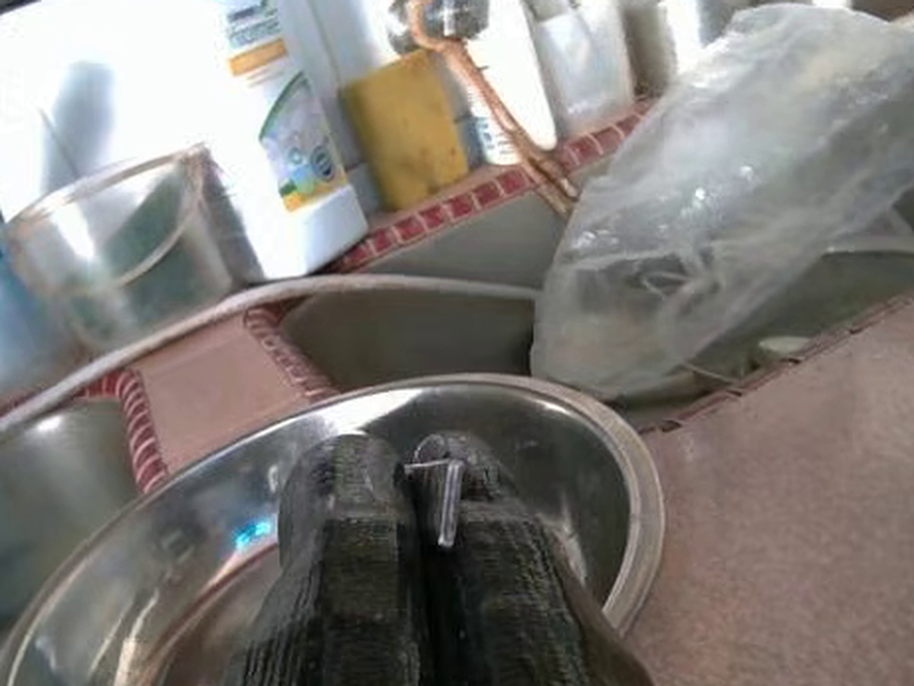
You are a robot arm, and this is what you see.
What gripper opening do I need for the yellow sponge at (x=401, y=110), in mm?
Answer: 67 mm
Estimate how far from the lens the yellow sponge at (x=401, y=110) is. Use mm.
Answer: 550 mm
